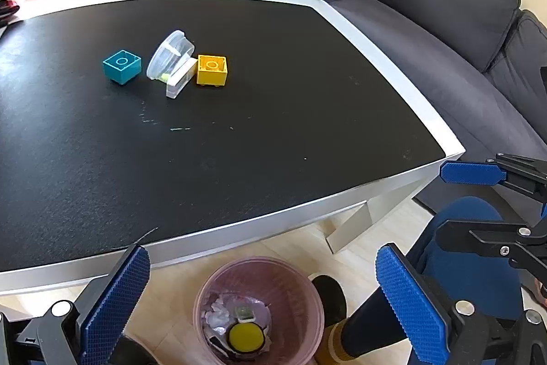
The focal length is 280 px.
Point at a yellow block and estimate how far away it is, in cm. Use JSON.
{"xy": [212, 69], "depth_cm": 28.7}
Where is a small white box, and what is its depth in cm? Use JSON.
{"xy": [182, 79], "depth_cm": 27.3}
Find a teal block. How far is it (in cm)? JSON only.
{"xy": [121, 66], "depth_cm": 25.7}
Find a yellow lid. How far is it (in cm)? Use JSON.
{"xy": [246, 336], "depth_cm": 51.6}
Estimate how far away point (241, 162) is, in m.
0.25
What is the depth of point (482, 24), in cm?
76.2
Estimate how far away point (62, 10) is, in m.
0.34
